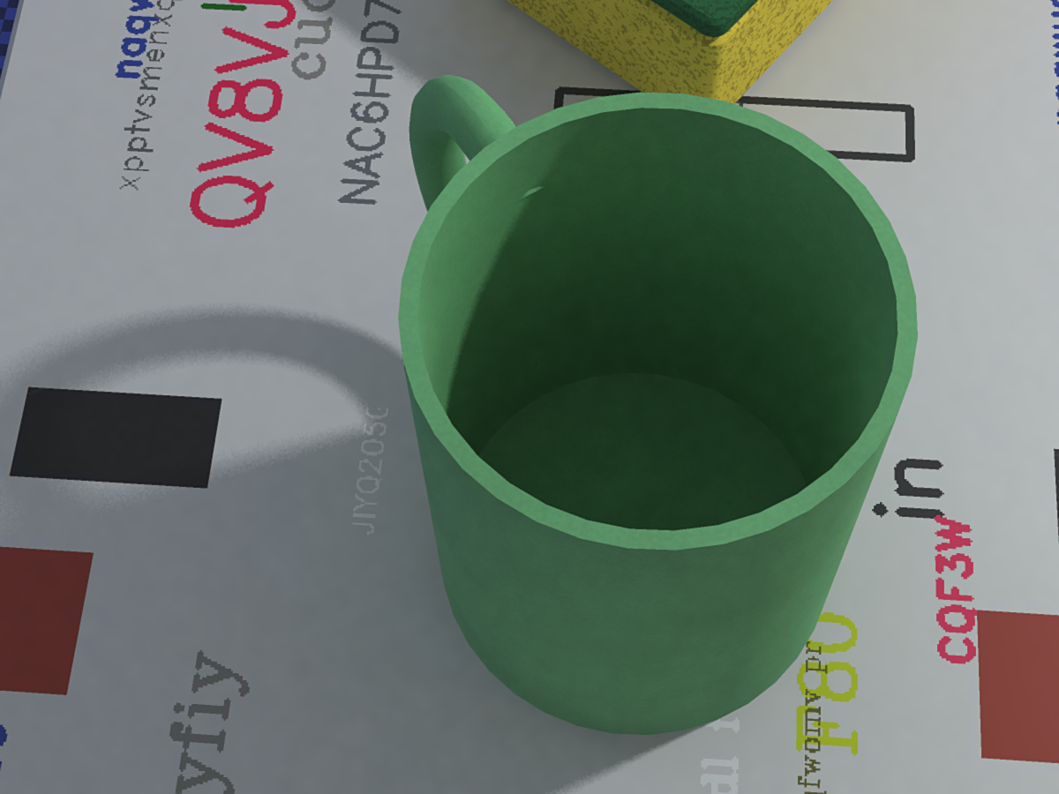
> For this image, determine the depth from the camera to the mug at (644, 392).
37.9 centimeters
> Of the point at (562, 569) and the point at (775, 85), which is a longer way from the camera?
The point at (775, 85)
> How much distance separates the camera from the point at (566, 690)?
33.4 centimeters
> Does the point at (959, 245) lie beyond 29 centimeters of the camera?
Yes
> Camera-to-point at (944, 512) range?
37.1 centimeters
